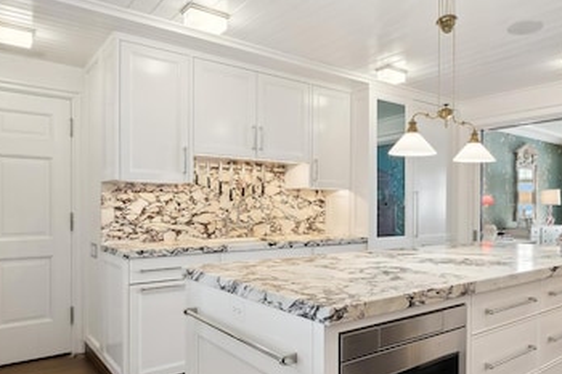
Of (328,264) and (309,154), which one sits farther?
(309,154)

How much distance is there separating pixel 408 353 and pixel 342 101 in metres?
3.39

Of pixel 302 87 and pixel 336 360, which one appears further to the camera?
pixel 302 87

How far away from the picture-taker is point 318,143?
4341 millimetres

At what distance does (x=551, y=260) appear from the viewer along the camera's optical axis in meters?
2.18

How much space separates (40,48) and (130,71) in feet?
2.82

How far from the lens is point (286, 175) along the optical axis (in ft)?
14.9

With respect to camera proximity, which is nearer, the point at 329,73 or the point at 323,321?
the point at 323,321

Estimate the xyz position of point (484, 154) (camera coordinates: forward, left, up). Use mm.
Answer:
(2765, -1277, 203)

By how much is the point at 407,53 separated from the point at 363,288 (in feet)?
8.77

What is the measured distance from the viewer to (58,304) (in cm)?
411

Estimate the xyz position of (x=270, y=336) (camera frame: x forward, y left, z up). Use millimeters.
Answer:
(1505, 26, -484)

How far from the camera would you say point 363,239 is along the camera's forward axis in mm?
4266

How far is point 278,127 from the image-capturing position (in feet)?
13.5

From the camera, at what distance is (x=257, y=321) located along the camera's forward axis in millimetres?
1579

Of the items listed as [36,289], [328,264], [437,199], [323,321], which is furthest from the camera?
[437,199]

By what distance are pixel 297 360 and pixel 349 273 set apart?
592mm

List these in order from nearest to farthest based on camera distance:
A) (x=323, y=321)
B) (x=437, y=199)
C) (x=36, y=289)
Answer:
1. (x=323, y=321)
2. (x=36, y=289)
3. (x=437, y=199)

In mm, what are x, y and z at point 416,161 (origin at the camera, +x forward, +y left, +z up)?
(4645, -1407, 263)

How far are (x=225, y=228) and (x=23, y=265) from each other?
155 centimetres

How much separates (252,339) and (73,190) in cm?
310

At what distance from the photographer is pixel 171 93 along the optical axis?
11.8 ft

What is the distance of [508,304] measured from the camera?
177 cm
